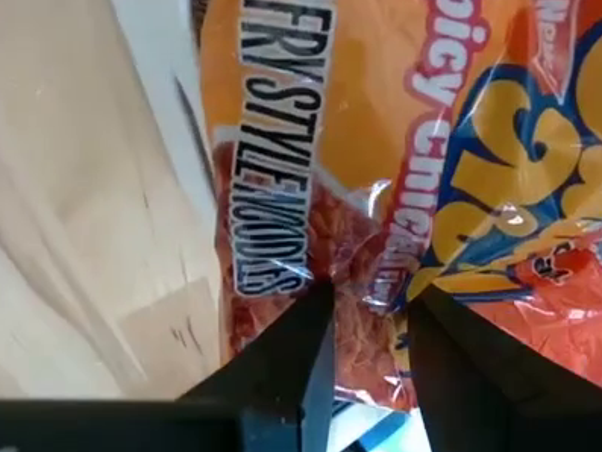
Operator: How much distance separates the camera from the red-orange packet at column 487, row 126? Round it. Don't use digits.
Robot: Three inches
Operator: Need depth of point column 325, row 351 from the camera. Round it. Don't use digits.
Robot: Three inches
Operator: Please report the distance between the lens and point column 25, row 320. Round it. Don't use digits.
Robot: Seven inches
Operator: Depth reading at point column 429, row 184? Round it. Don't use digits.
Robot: Three inches
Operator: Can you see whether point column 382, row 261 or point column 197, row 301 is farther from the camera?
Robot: Point column 197, row 301
